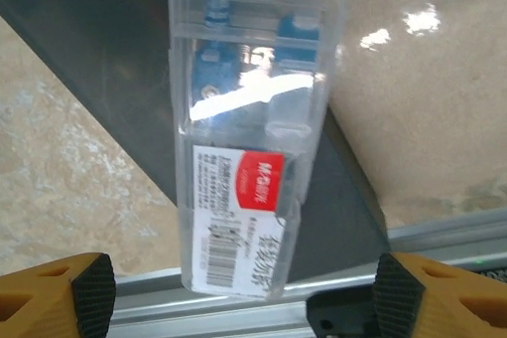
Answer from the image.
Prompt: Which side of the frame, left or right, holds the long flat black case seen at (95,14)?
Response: left

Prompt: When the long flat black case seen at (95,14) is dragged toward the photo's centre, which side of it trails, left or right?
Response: left

